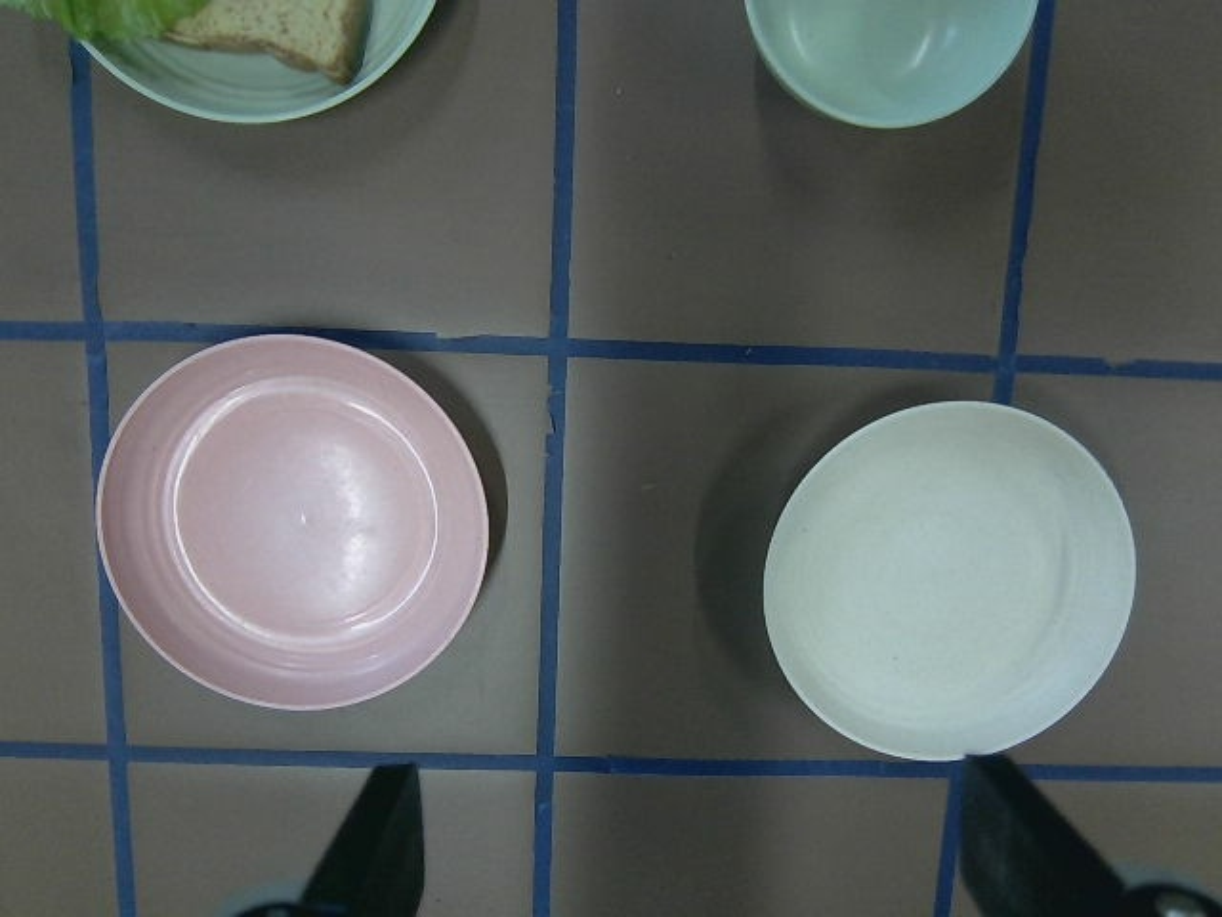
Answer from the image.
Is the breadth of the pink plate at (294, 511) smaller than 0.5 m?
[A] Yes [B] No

[A] Yes

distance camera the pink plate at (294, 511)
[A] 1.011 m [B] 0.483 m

[B] 0.483 m

